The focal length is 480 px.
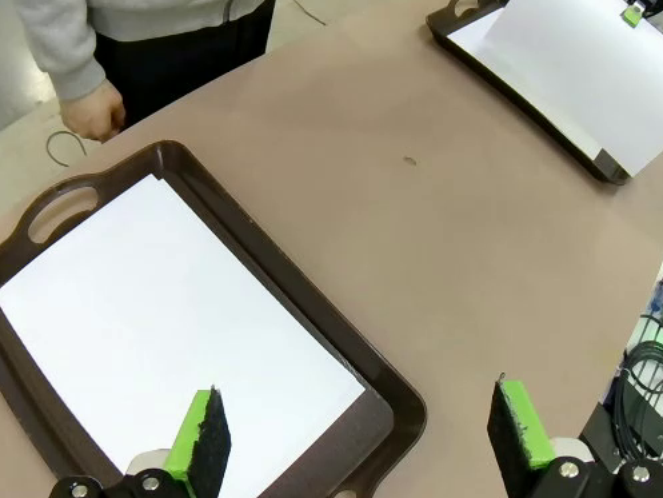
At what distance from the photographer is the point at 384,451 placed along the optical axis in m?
0.399

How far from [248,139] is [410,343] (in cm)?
28.6

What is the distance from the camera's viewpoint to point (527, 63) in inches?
25.25

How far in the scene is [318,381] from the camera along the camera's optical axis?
1.394ft

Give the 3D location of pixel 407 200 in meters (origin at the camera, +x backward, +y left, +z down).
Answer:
(-0.540, -0.086, -0.054)

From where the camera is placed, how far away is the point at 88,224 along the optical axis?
0.445 meters

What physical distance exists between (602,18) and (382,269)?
0.455 meters

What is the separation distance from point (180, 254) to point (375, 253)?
0.651 feet

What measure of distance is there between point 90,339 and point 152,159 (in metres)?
0.196

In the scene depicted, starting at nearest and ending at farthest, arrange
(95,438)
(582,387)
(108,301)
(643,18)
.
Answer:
(95,438)
(108,301)
(582,387)
(643,18)

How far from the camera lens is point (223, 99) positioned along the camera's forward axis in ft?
1.823

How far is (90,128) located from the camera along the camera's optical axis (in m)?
0.546

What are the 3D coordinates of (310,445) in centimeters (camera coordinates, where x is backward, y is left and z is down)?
(-39.7, 1.9, 17.1)

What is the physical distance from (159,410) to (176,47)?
19.18 inches

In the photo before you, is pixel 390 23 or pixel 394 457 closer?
pixel 394 457

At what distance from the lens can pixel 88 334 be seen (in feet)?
1.308

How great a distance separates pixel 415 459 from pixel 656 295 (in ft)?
2.009

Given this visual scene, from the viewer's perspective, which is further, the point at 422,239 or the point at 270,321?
the point at 422,239

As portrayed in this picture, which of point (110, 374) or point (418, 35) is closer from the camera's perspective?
point (110, 374)

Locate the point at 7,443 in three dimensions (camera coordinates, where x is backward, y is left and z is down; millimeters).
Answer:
(-342, 295, 176)

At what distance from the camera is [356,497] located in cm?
36.9

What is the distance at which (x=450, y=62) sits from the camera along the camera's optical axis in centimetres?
67.5

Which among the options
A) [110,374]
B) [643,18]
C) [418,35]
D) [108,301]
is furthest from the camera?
[418,35]
